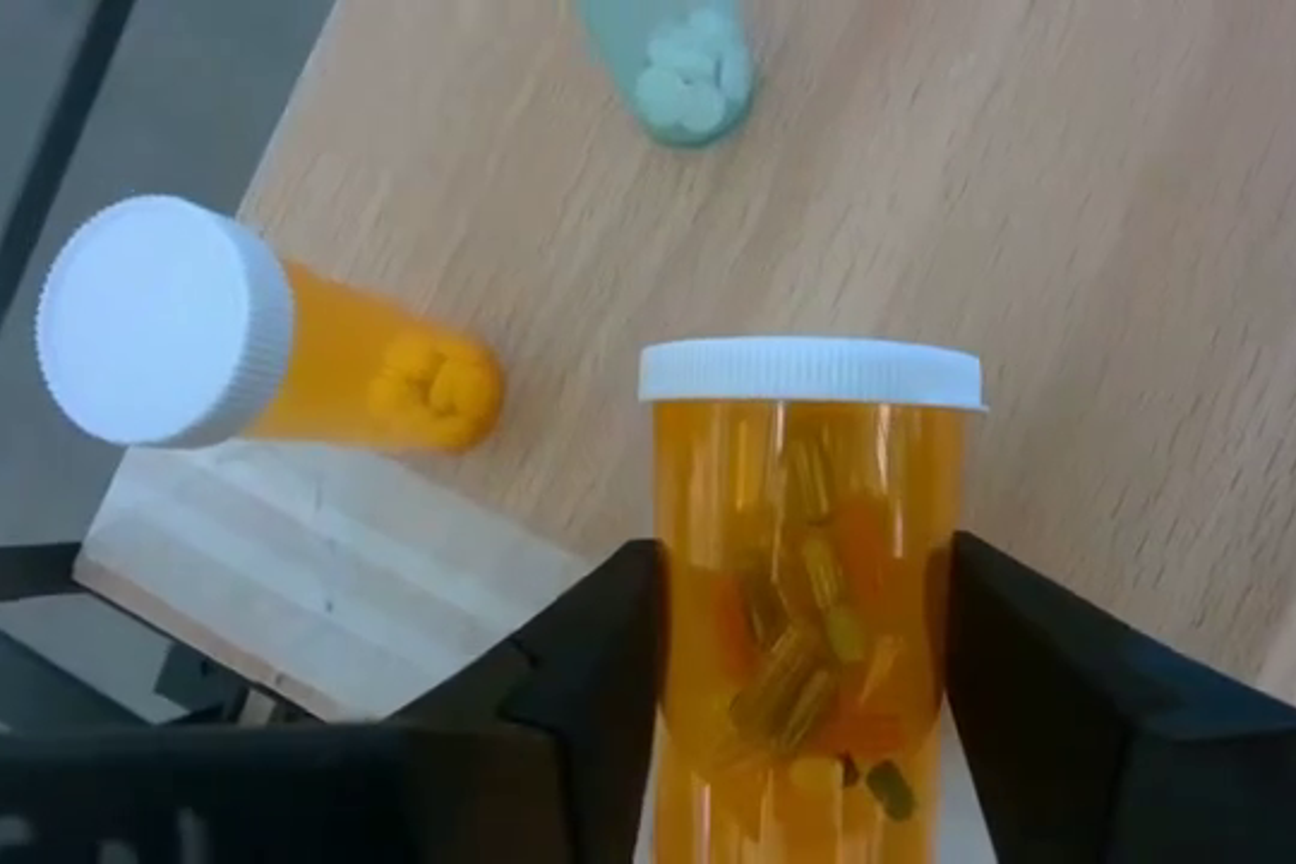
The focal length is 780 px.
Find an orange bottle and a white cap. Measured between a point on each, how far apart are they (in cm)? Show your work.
Orange bottle: pixel (212, 346), depth ~ 7.9 cm
White cap: pixel (164, 303), depth ~ 8.0 cm
Gap across the image ~ 0.7 cm
Depth gap = 8.0 - 7.9 = 0.1 cm
Straight-line distance = sqrt(gap across the image**2 + depth gap**2) = sqrt(0.7**2 + 0.1**2) = 0.7 cm
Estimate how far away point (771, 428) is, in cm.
8.5
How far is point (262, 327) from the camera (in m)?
0.081
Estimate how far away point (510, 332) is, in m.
0.137
